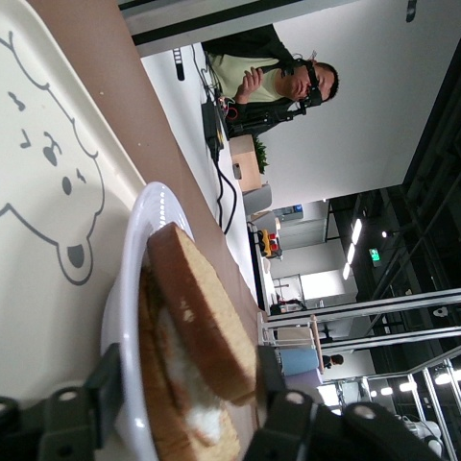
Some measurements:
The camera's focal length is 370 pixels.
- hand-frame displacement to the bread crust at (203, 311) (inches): right 0, up 1, forward 0
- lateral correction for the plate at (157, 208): left
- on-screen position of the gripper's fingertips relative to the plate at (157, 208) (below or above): below
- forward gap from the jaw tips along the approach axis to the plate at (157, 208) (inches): 3
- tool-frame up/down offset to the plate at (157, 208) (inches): up 3
